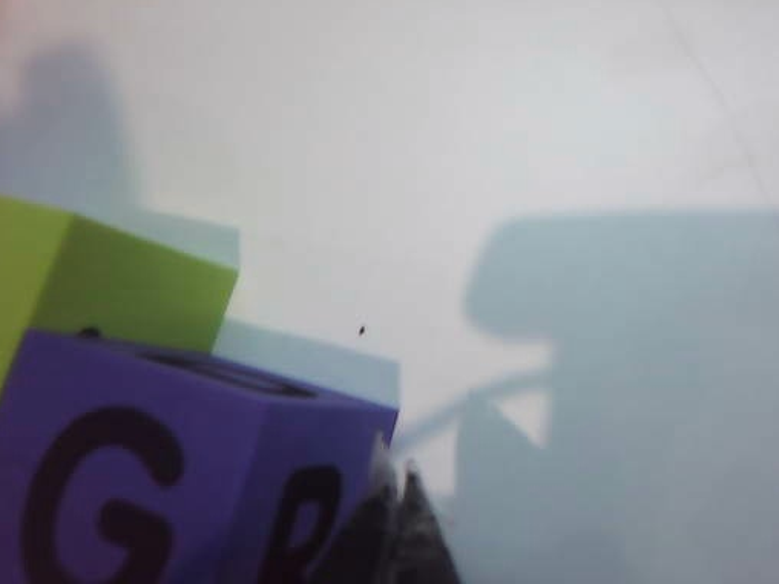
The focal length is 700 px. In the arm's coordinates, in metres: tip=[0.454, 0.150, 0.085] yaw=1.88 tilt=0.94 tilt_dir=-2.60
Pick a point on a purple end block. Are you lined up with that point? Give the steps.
Purple end block: at (135, 465)
Where the gripper would land if lowered straight down: (491, 483)
Error right in the image ≈ -0.041 m
Error up in the image ≈ 0.002 m
Image right, in the arm's axes = (cos(yaw), sin(yaw)) = (cos(1.88), sin(1.88)) = (-0.304, 0.953)
Image up, in the arm's axes = (-sin(yaw), cos(yaw)) = (-0.953, -0.304)
Move = error right * image right + error up * image up = -0.041 * (-0.304, 0.953) + 0.002 * (-0.953, -0.304) = (0.011, -0.040) m
Goal = tip + move = (0.454, 0.150) + (0.011, -0.040) = (0.465, 0.110) m
Length of the move = sqrt(0.011^2 + (-0.040)^2) = 0.041 m
Lined up (within 0.02 m)? 0.041 >= 0.02, so no
